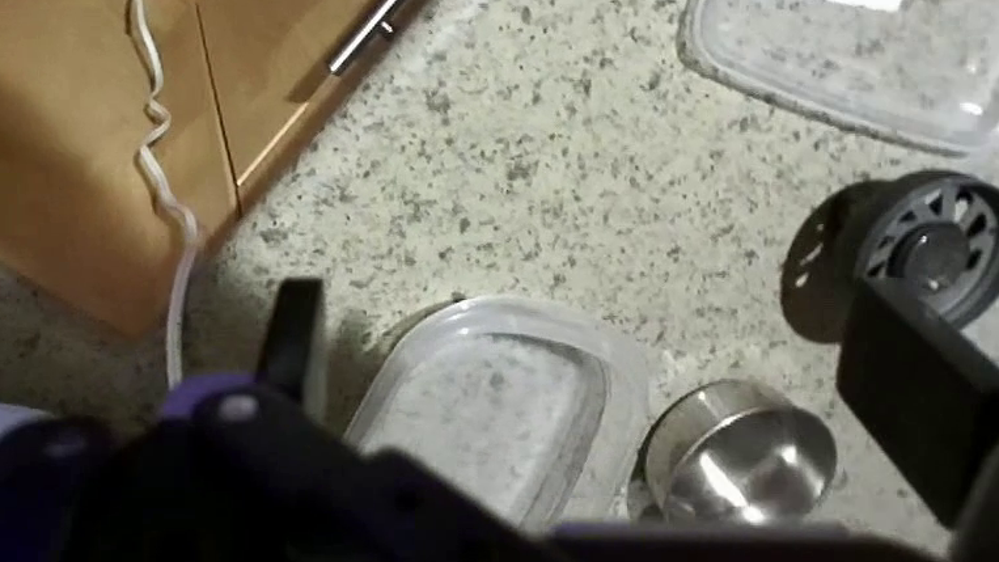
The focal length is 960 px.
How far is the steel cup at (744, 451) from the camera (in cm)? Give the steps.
Actual size: about 11.4 cm
Opposite edges: (640, 454), (836, 449)
Size in pixels = sqrt((836 - 640)^2 + (454 - 449)^2) = 196 px
Depth = focal length * actual size / size in pixels = 960 * 11.4 / 196 = 55.8 cm
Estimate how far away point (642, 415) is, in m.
0.572
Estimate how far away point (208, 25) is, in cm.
103.7
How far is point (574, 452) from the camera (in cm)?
57.2
